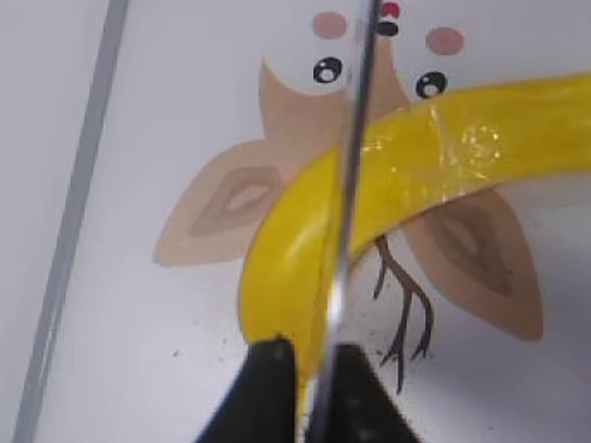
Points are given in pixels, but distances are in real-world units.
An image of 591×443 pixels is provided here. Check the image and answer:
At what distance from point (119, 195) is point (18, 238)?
4.5 cm

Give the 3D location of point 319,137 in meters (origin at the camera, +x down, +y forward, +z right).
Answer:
(-0.031, 0.308, 0.009)

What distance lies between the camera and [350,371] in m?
0.11

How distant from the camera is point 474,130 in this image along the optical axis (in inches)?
10.63

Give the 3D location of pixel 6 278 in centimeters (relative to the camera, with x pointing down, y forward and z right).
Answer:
(2.2, 32.7, -11.1)

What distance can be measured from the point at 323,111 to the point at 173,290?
86 millimetres

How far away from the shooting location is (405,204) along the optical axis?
0.27 m

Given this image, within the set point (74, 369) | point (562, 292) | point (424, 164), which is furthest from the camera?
point (74, 369)

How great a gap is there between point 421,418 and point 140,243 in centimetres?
11.9

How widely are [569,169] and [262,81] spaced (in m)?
0.11

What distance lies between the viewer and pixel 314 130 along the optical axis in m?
0.31

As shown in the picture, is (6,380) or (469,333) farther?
(6,380)

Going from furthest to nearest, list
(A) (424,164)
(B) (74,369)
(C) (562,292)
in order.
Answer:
(B) (74,369) > (C) (562,292) > (A) (424,164)

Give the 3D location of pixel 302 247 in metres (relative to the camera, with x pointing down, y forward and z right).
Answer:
(0.008, 0.274, 0.002)

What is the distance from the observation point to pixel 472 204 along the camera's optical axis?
0.976ft

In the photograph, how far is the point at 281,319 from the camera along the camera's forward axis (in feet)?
0.91

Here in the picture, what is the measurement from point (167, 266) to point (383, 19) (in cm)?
12.1

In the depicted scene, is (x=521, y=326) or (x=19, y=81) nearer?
(x=521, y=326)

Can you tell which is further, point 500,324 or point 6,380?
point 6,380

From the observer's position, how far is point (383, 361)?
0.30 m

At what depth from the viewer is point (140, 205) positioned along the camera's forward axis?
31.6cm

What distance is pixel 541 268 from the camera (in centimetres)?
29.3
